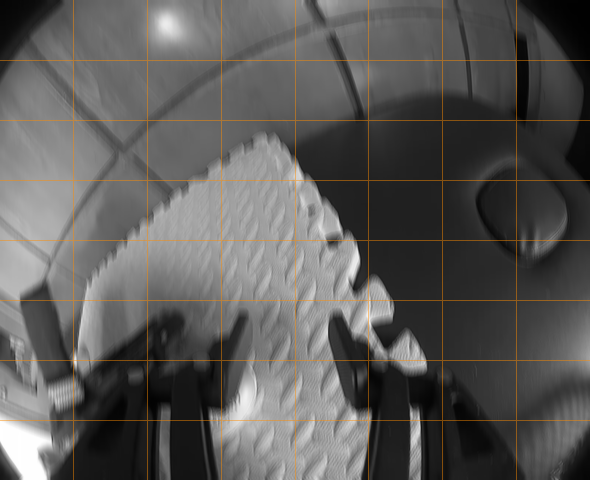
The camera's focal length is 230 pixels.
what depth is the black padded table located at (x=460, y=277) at About 133 mm.
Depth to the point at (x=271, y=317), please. About 173 mm.
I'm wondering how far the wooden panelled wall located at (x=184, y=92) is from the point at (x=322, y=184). About 253 mm.
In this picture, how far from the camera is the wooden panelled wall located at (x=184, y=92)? About 242 mm.
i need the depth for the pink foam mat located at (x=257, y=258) About 209 mm.
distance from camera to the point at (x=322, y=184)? About 232 mm.
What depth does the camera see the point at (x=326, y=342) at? About 147 mm.
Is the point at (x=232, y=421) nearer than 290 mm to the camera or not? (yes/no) Yes.
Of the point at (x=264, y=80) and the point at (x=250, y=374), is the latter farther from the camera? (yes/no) No.
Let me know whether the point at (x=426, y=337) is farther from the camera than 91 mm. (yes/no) Yes.
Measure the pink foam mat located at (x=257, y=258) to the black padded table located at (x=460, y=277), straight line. About 174 mm.
